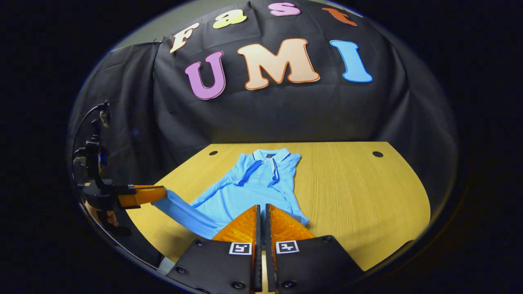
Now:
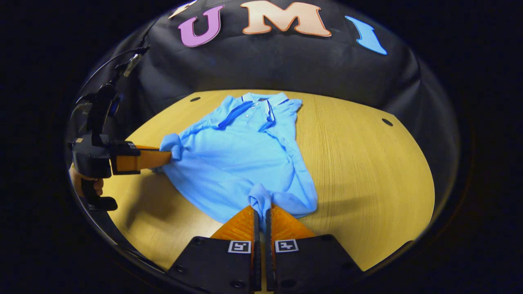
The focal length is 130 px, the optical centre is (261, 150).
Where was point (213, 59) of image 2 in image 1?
[224, 116]
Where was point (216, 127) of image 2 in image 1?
[237, 184]
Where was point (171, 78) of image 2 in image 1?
[188, 130]
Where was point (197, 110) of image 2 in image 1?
[218, 165]
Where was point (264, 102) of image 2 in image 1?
[271, 160]
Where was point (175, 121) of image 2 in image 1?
[201, 174]
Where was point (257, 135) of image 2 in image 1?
[266, 190]
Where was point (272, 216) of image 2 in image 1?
on the gripper
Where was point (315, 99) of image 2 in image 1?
[312, 148]
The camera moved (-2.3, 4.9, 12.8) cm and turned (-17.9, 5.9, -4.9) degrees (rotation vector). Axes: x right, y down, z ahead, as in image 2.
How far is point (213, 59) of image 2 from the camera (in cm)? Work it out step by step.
Match in image 1: (224, 116)
Lens distortion: too large to triangulate
Estimated depth ≈ 44.2 cm
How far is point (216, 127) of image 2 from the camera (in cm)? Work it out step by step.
Match in image 1: (237, 184)
Lens distortion: too large to triangulate
Estimated depth ≈ 30.2 cm
